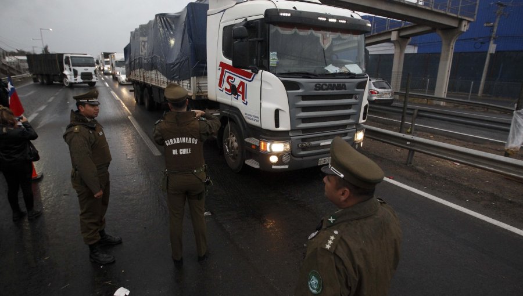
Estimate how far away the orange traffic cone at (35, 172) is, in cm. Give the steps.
Endpoints: (33, 162), (33, 181)
Actual size ~ 35.8 cm
Apparent size = 181 - 162 = 19 px
Focal length ~ 290 px
Distance from the camera = focal length * actual size / apparent size = 290 * 35.8 / 19 = 546.4 cm
